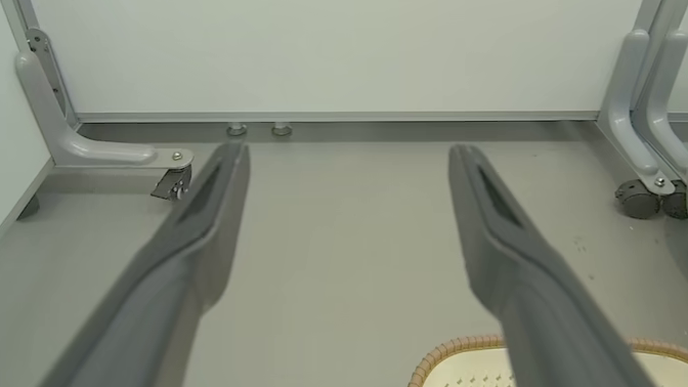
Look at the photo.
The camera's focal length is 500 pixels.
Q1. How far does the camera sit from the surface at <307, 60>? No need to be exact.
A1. Around 81 cm

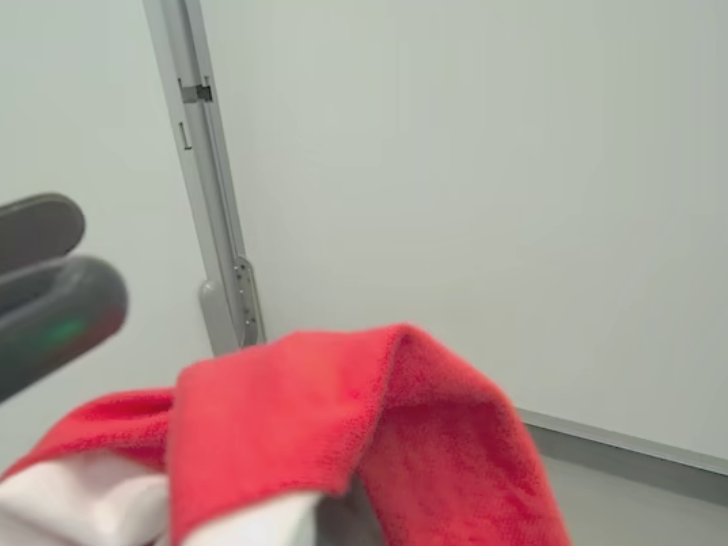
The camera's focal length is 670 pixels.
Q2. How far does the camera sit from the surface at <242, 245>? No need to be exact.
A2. Around 104 cm

